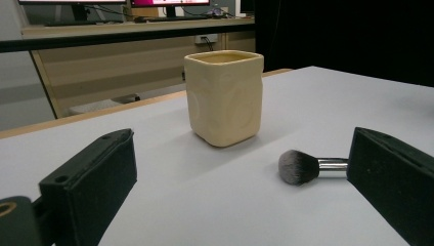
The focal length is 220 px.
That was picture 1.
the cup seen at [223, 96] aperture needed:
0.10 m
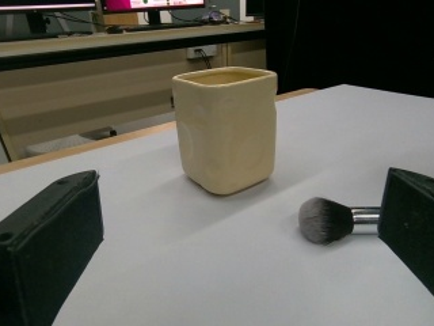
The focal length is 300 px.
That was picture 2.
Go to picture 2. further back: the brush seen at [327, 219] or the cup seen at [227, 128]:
the cup
